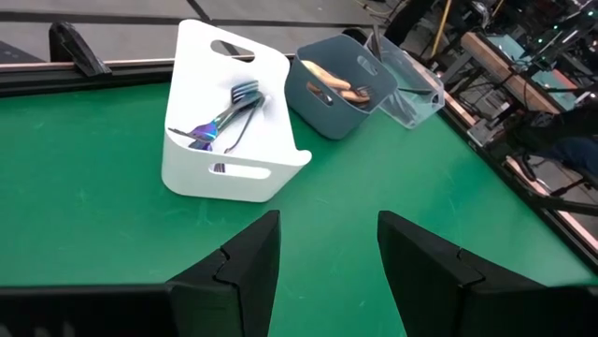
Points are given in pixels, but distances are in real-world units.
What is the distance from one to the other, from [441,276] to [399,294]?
2.6cm

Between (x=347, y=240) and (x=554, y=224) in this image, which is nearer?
(x=347, y=240)

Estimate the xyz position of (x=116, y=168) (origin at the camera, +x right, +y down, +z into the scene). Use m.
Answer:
(-0.179, -0.003, 0.290)

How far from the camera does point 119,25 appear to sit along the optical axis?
1628 mm

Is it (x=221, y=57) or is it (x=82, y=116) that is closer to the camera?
(x=82, y=116)

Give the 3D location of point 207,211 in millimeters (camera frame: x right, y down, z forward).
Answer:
(-96, 40, 309)

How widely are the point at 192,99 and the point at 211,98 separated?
25 mm

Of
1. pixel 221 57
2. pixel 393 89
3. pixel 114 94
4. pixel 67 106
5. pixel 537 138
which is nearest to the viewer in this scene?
pixel 67 106

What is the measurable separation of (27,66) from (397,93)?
55.4 centimetres

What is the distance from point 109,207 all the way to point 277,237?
0.237 meters

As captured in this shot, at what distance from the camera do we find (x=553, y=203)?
676 millimetres

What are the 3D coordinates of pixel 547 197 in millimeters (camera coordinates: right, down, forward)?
(558, 60, 683)

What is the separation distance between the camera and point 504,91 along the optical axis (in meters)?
1.786

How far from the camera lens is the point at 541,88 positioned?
1.754 metres

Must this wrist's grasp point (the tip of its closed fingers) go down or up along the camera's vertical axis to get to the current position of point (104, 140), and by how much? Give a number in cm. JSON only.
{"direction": "up", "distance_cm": 5.0}

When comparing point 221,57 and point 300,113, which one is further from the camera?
point 300,113

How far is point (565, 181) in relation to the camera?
8.720 feet

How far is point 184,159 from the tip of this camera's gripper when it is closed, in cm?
18.5

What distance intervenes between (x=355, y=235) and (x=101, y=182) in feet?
0.935

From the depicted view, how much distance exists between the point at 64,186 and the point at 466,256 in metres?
0.308

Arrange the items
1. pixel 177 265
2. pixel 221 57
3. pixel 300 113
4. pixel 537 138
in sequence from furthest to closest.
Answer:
pixel 537 138 > pixel 300 113 > pixel 221 57 > pixel 177 265

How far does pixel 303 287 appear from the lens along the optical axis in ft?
1.013

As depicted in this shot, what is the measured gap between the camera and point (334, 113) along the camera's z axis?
1.417ft

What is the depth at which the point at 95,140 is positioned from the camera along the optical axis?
0.973 ft

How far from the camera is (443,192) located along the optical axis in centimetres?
55.2

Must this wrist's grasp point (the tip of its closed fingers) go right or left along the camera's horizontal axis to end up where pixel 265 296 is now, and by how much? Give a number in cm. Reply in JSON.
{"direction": "left", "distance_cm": 2.0}

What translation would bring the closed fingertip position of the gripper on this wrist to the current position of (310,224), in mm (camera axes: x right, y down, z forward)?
(0, 44, 253)
